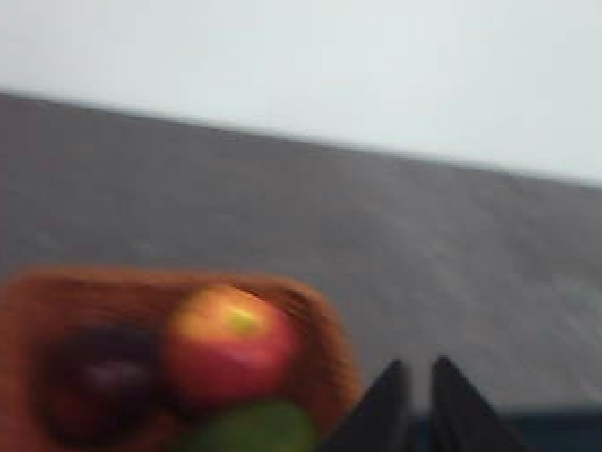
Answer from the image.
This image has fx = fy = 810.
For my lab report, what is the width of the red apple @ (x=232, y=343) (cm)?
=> That'd be about 7.3 cm.
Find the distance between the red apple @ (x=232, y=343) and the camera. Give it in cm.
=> Roughly 44.4 cm from the viewpoint.
